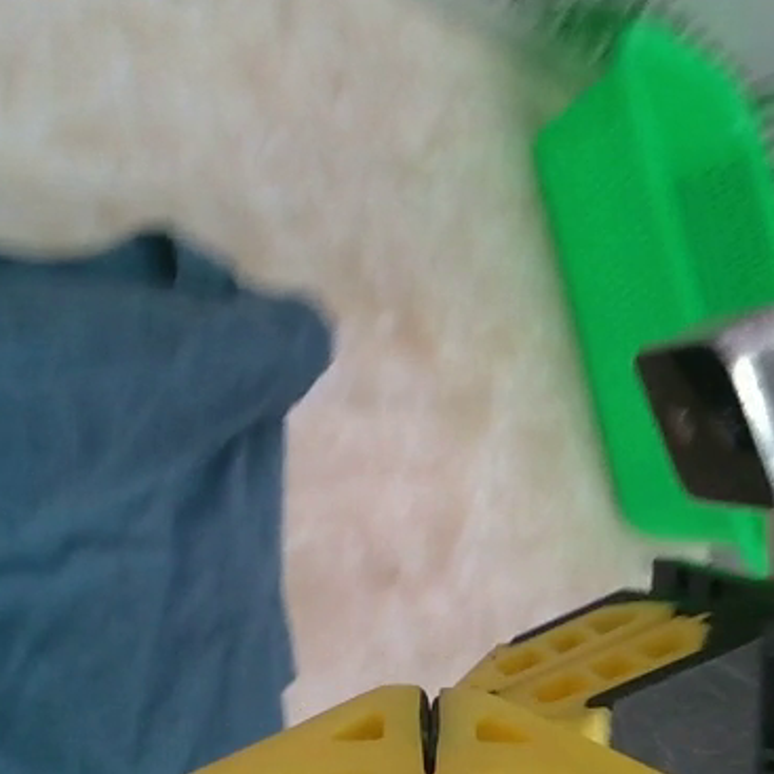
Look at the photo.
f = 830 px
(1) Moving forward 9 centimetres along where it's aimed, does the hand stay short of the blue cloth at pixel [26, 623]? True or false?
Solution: true
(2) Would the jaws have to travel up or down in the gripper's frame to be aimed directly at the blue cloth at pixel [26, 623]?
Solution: You'd move down.
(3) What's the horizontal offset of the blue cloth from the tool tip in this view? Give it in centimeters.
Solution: Best guess: 12.1 centimetres to the left.
